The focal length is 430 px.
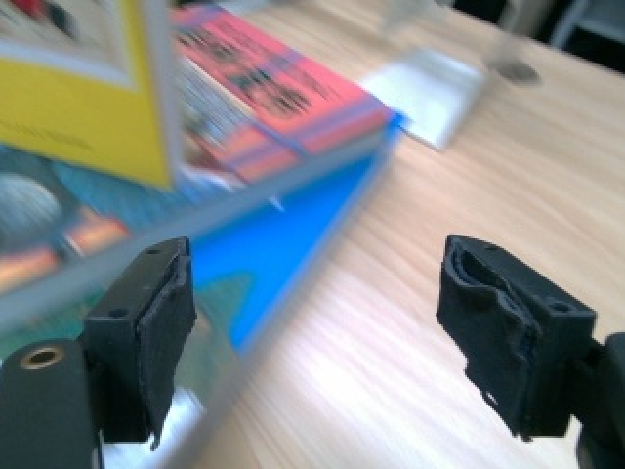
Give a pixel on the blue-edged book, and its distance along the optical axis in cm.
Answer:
[299,223], 18.5 cm

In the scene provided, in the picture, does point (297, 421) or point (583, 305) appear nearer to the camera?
point (583, 305)

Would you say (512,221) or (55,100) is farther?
(512,221)

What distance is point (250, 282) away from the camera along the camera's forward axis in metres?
0.16

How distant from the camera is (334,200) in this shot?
7.77 inches

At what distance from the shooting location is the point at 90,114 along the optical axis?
0.14 metres

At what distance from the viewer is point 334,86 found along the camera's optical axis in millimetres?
219

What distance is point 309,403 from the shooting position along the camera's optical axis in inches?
6.68

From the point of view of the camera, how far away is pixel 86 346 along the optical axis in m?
0.07

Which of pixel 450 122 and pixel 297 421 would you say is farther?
pixel 450 122

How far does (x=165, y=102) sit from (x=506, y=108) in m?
0.30

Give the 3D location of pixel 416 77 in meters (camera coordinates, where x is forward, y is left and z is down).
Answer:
(0.362, -0.087, -0.132)

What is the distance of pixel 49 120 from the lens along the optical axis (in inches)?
5.93

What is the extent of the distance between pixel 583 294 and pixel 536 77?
0.812ft

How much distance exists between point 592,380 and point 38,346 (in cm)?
8.6

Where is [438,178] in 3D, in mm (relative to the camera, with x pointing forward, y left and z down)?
(277, -80, -36)

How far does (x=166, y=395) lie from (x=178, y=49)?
8.39 inches

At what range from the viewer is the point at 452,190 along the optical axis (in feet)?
0.89
